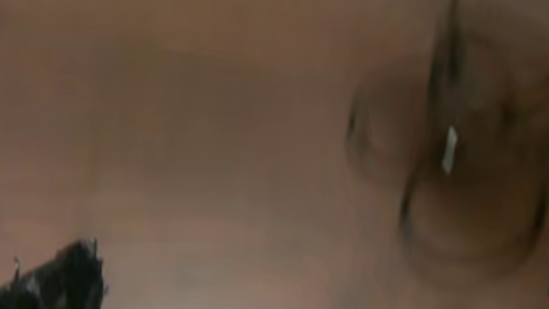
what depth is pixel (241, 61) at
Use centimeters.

46.5 centimeters

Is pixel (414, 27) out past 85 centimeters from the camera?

nope

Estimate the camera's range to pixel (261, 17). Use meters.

0.480 meters

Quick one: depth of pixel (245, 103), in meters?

0.450 meters

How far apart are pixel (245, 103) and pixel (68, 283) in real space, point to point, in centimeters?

36.8 centimeters

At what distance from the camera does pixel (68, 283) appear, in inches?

3.5 inches

